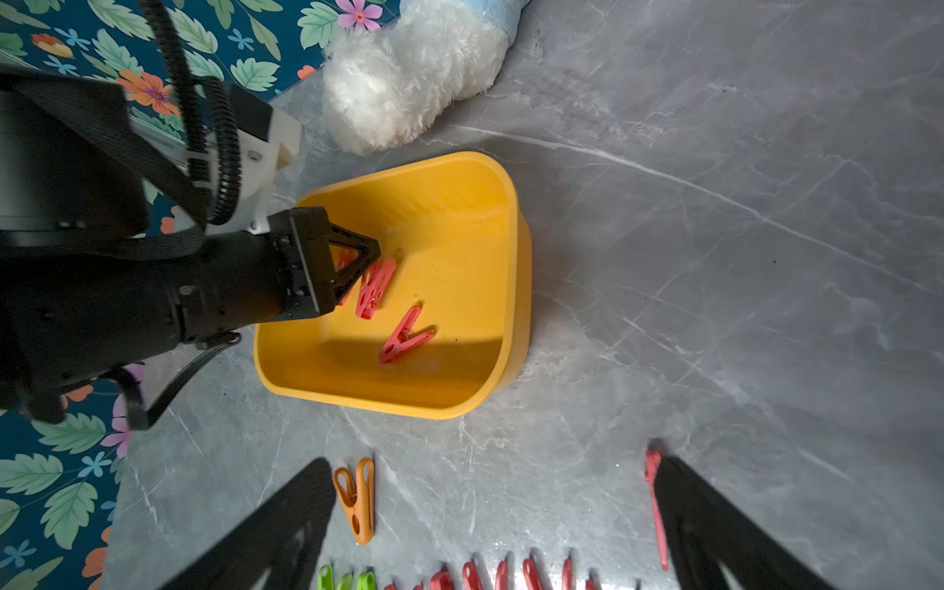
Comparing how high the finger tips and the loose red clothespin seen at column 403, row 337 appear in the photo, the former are lower.
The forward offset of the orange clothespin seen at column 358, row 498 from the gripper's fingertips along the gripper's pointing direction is 10.7 centimeters.
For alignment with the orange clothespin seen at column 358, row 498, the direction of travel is left.
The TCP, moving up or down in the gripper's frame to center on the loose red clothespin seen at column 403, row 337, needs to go 7.8 centimeters down.
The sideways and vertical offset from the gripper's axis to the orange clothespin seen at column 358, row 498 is 10.4 centimeters left and 17.6 centimeters down.
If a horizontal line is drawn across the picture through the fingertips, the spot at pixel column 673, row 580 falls below it.
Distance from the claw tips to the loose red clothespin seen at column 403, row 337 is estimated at 20.8 centimeters.
